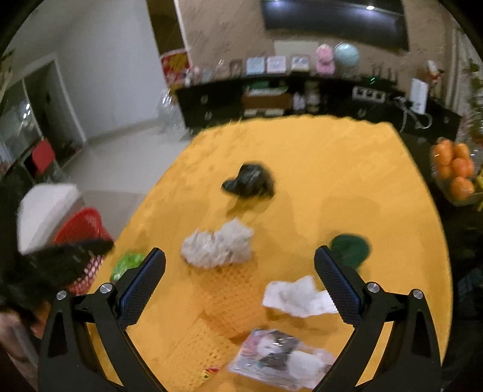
Which sits closer to the camera, the black crumpled bag at (249, 181) or the green wad at (349, 249), in this frame? -> the green wad
Distance between the white tissue at (297, 297) and the black crumpled bag at (249, 181) please -> 16.7cm
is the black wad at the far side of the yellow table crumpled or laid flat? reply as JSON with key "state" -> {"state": "crumpled"}
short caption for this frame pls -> Gripper over crumpled litter on a yellow table
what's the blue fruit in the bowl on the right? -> The fruit in the bowl on the right is orange, not blue, and looks like oranges or similar citrus.
Check whether the width of the black crumpled bag at (249, 181) is under 10cm. -> yes
